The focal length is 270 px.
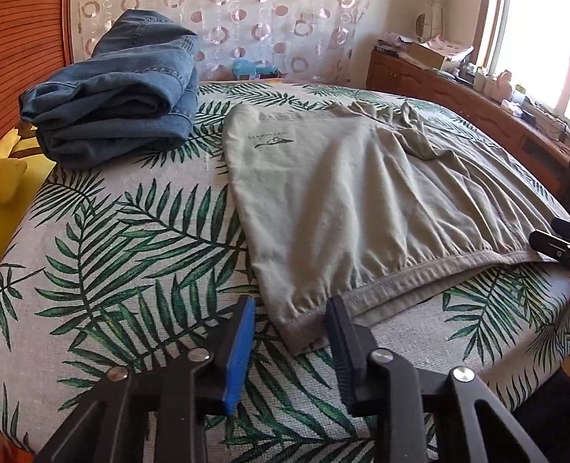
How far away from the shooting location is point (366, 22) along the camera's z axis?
165.5cm

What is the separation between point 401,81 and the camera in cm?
164.0

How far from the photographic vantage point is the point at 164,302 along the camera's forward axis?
127mm

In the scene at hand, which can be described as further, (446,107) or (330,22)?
(330,22)

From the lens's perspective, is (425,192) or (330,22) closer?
(425,192)

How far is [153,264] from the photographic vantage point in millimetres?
142

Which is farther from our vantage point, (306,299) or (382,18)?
(382,18)

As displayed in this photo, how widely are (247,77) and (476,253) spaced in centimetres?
185.2

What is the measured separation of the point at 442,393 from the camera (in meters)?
0.06

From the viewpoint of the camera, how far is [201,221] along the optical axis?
0.17 metres

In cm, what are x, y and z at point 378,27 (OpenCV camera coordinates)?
(74.5, -166.6, 169.5)

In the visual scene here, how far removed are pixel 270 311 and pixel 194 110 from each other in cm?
22.5

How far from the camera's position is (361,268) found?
0.14 m

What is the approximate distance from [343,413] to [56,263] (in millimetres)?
185

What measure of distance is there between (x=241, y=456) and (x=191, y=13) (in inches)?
84.00

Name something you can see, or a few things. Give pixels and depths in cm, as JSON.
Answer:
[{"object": "palm-leaf bedspread", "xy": [120, 251], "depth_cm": 14.6}]

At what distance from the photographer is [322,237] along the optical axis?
158 mm

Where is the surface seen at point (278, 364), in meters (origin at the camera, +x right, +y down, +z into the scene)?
(-0.003, 0.058, 0.111)
